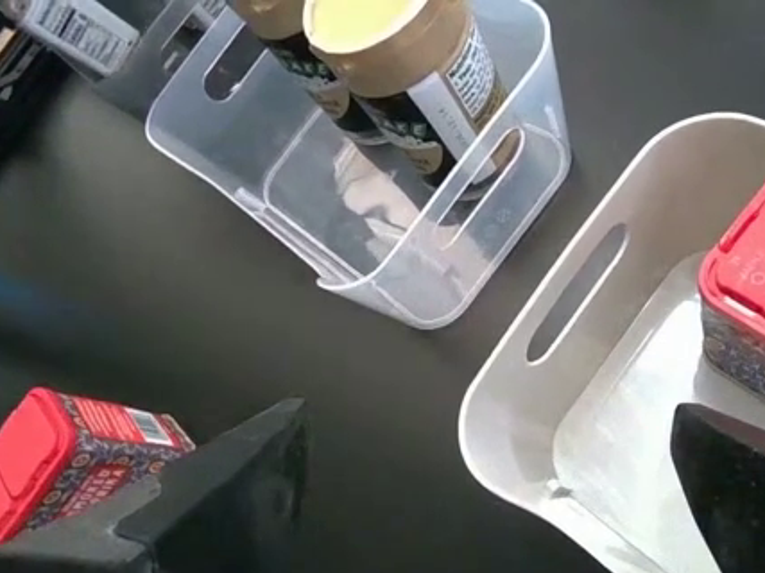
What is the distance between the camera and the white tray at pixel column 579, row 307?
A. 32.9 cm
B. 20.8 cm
B
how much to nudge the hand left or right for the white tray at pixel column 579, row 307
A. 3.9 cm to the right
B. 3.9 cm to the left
A
